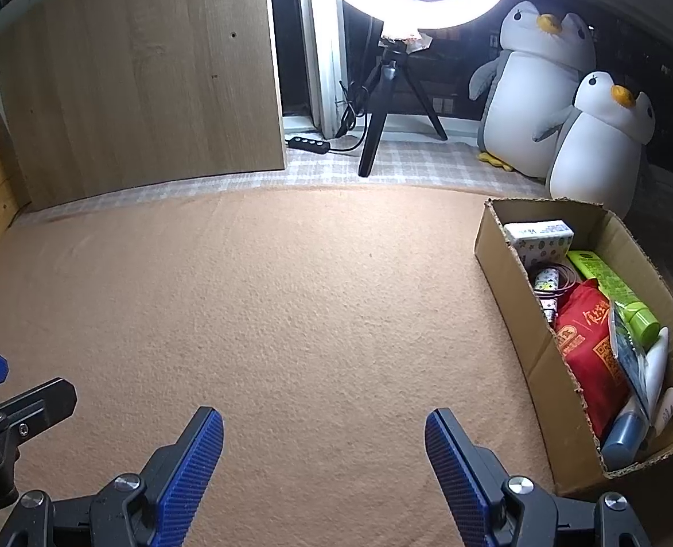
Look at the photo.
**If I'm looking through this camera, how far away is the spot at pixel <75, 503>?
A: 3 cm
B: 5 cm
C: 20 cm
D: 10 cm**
B

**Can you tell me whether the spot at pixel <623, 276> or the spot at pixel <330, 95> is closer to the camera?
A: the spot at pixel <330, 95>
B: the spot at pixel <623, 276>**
B

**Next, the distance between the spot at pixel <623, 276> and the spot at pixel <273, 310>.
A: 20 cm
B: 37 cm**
B

